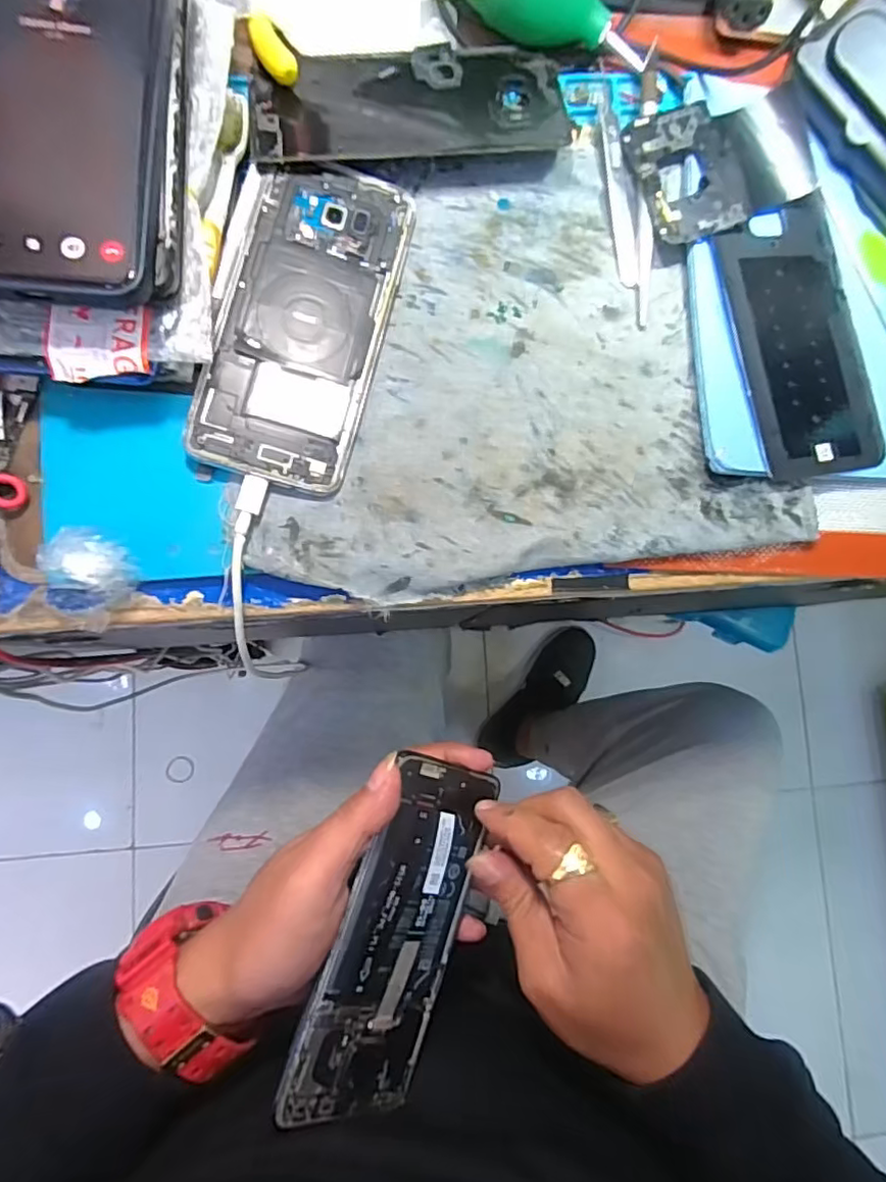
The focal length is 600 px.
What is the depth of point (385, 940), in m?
0.282
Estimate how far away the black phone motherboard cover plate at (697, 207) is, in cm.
30.5
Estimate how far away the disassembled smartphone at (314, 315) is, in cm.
28.6
